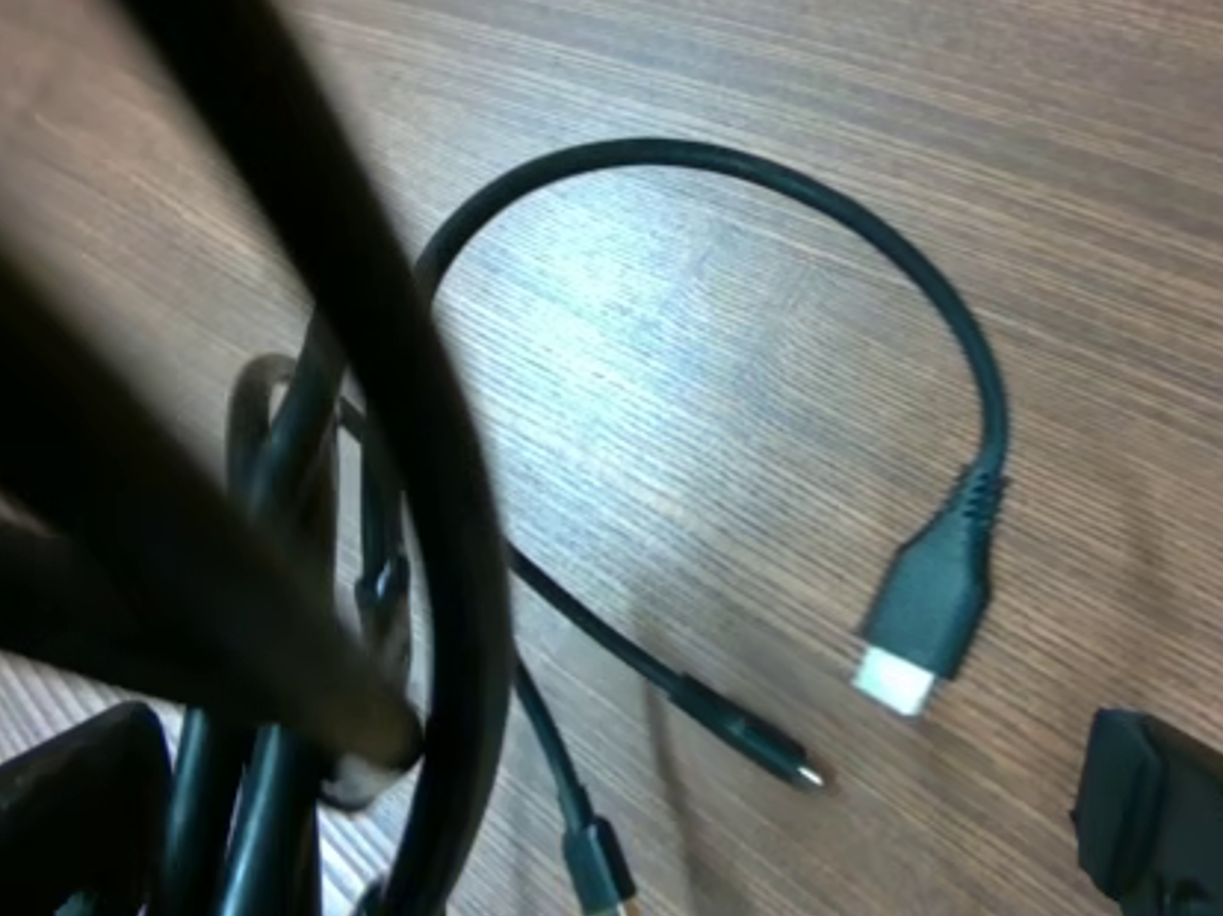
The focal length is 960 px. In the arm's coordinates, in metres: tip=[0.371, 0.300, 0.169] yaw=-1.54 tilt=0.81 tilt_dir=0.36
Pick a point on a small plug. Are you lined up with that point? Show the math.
Small plug: at (751, 734)
Going straight down, the gripper lands at: (856, 742)
Error right in the picture: about -0.029 m
Error up in the picture: about 0.002 m
Picture right, in the arm's axes = (cos(yaw), sin(yaw)) = (cos(-1.54), sin(-1.54)) = (0.031, -1.000)
Picture up, in the arm's axes = (-sin(yaw), cos(yaw)) = (1.000, 0.031)
Move = error right * picture right + error up * picture up = -0.029 * (0.031, -1.000) + 0.002 * (1.000, 0.031) = (0.001, 0.029) m
New position = tip + move = (0.371, 0.300) + (0.001, 0.029) = (0.372, 0.329) m
Distance to move = sqrt(0.001^2 + 0.029^2) = 0.029 m
Lined up (within 0.02 m)? 0.029 >= 0.02, so no
